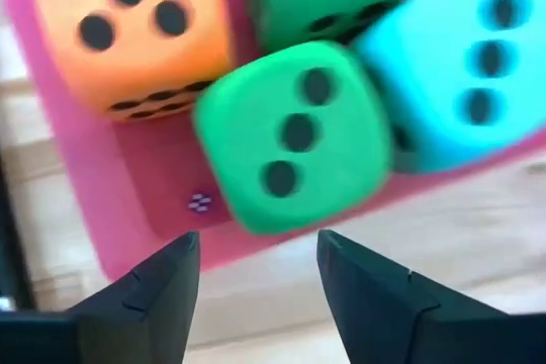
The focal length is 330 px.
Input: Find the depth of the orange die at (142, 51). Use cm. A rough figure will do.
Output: 14 cm
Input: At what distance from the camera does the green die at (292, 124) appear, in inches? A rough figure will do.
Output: 6 in
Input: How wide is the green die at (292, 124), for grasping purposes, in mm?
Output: 80 mm
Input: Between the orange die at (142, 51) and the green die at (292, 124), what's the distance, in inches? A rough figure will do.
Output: 3 in
